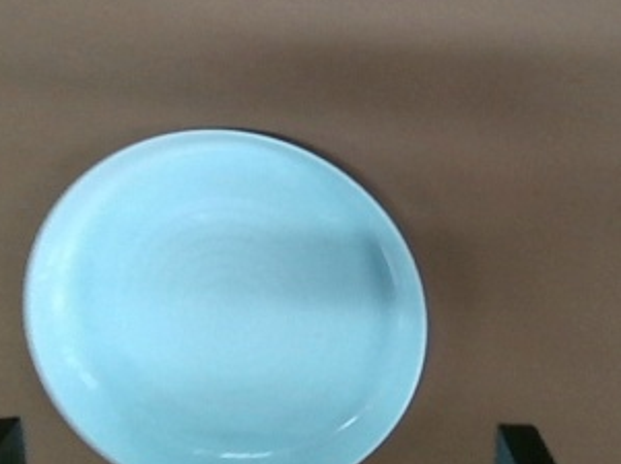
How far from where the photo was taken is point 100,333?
1.273 ft

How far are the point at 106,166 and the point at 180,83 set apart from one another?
1.94 inches

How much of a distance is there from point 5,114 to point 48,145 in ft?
0.079

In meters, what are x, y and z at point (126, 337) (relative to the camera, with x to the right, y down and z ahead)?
(-0.088, 0.049, 0.388)

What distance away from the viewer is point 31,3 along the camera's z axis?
34.3 centimetres

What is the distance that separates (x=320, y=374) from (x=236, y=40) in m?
0.159

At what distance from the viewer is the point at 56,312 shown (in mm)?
382

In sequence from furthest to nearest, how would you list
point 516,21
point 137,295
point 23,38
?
point 137,295, point 23,38, point 516,21

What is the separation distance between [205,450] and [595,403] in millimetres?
187

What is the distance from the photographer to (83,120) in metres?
0.359

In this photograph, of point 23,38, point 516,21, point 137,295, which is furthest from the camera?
point 137,295

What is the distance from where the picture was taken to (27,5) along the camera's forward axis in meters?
0.343

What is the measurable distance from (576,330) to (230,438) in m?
0.172

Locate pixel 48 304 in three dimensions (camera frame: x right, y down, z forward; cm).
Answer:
(-12.3, 3.3, 37.9)

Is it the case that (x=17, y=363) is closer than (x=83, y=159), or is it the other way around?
(x=83, y=159)

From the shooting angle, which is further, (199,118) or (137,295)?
(137,295)

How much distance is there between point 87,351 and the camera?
390 mm

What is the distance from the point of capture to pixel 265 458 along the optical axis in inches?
15.65

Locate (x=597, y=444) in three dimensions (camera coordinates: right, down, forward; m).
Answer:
(0.135, 0.099, 0.384)

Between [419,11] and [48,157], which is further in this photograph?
[48,157]

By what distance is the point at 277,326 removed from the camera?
1.241ft

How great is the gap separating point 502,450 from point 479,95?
8.57 inches

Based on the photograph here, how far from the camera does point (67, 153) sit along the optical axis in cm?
36.5
